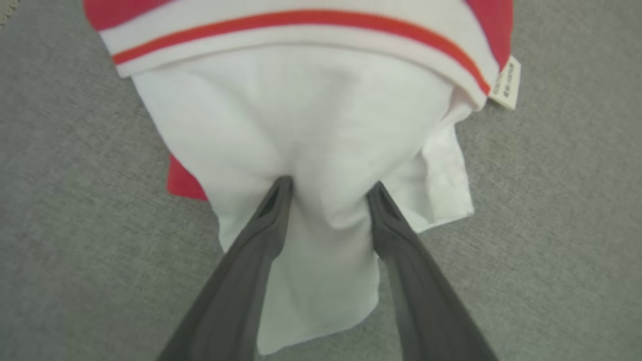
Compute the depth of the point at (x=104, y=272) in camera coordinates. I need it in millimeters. I'd say 85 mm.
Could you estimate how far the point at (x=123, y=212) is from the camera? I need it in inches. Looks like 3.4 in.
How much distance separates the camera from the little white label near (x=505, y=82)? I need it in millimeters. That's 104 mm.
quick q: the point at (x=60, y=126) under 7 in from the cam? Yes.
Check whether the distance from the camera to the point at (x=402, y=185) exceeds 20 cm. No.
